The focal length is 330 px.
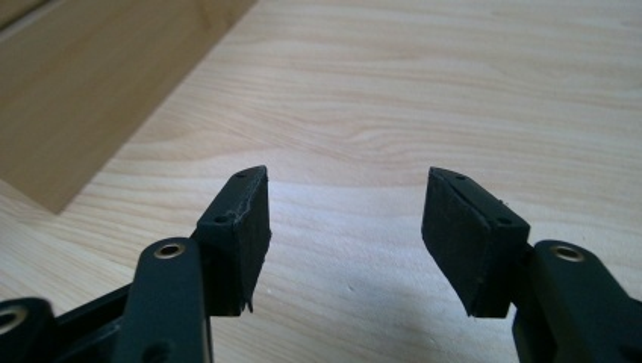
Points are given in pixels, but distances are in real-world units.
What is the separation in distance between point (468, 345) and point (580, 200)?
3.28 inches

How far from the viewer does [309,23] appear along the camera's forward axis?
0.825 ft

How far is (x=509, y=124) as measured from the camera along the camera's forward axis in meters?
0.171

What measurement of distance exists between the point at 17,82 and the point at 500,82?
0.789 ft

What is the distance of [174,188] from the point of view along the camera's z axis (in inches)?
6.77

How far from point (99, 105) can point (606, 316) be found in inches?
8.49

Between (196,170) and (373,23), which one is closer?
(196,170)

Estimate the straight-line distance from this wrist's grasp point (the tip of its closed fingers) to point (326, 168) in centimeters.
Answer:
5.7

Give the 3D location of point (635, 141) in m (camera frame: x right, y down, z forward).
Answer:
(0.150, -0.019, 0.156)

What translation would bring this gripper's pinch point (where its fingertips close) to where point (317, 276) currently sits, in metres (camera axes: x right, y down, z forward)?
(-0.010, 0.033, 0.024)

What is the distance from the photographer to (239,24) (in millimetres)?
263

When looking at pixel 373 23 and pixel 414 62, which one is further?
pixel 373 23

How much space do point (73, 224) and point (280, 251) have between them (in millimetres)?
110

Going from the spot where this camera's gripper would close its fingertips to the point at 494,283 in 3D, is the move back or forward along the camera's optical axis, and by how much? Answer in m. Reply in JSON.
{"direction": "back", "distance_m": 0.039}

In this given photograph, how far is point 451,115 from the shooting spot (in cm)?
18.0

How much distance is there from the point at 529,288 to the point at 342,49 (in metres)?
0.197

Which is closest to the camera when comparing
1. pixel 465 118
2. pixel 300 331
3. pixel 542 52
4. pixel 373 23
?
pixel 300 331

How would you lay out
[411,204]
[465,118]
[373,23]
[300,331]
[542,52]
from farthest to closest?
[373,23] → [542,52] → [465,118] → [411,204] → [300,331]

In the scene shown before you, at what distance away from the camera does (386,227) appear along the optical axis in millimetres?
145

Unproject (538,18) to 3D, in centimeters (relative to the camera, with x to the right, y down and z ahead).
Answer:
(14.7, -11.0, 22.0)

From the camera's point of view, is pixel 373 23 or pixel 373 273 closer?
pixel 373 273

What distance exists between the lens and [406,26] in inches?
9.22

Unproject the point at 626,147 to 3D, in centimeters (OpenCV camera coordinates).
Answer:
(14.5, -1.6, 15.5)

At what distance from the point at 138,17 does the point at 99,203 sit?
0.107 meters

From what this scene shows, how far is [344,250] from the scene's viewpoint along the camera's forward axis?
0.141 meters

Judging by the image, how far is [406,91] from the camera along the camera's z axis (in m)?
0.195

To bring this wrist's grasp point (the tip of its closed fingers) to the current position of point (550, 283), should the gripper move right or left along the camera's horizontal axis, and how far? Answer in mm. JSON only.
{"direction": "right", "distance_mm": 33}
